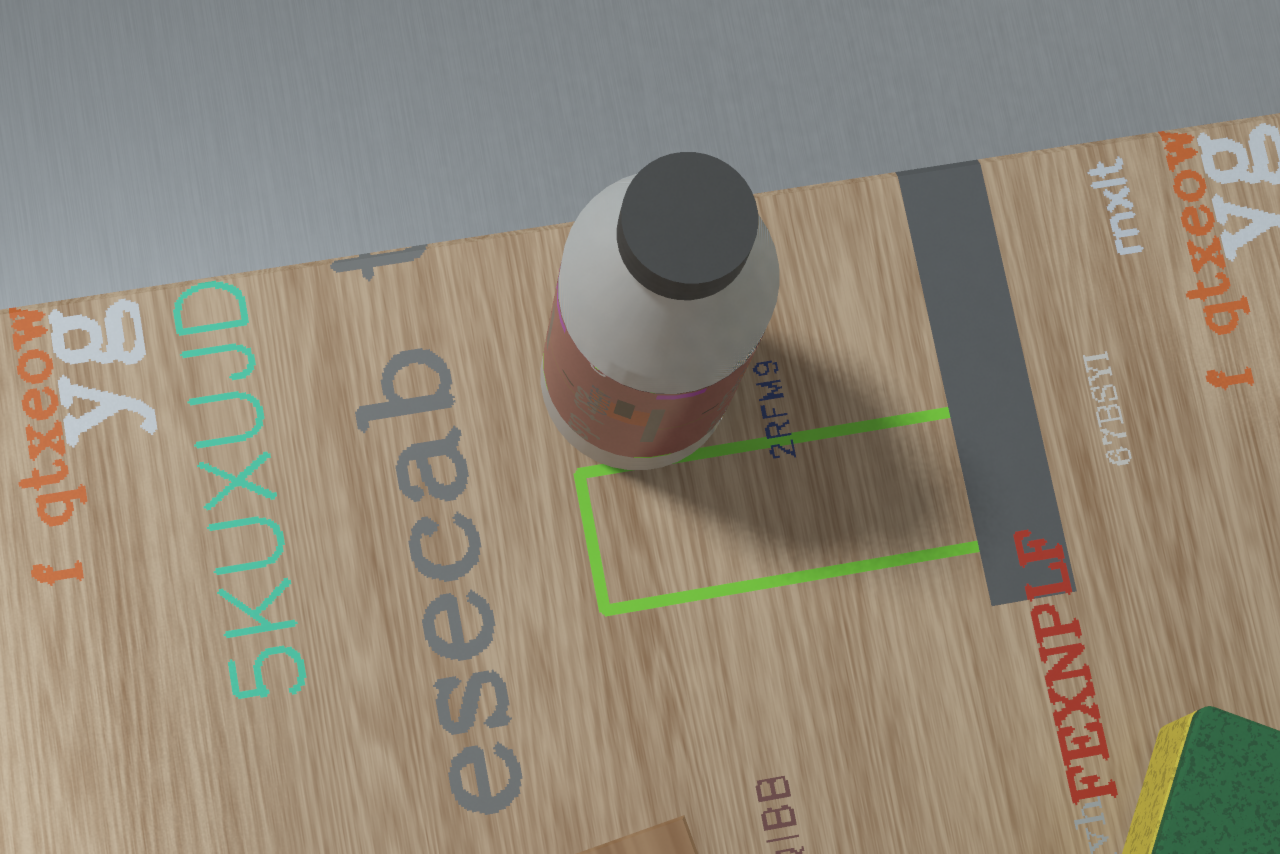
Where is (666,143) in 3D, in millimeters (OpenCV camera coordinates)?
(16, -176, 1679)

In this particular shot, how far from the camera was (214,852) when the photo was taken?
2.242ft

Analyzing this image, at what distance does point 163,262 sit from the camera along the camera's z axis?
5.361 ft

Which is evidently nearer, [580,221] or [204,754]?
[580,221]

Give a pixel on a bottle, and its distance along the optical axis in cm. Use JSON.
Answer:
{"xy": [657, 311], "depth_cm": 60.5}

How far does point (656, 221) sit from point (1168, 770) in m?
0.208

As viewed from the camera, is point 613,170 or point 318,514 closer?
point 318,514

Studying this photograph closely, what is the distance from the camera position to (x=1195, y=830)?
0.668 m

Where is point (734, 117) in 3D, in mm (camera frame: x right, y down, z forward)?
(59, -193, 1687)

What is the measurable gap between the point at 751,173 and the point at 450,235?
0.191 meters

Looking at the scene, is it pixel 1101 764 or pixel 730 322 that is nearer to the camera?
pixel 730 322

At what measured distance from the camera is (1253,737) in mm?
675

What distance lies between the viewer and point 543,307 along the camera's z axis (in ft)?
2.376

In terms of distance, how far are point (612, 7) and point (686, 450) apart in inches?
40.38

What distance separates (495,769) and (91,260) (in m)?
0.998

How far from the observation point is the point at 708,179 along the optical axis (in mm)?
590

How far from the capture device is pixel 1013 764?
0.706m

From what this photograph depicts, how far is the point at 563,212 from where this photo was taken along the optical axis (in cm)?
166.3
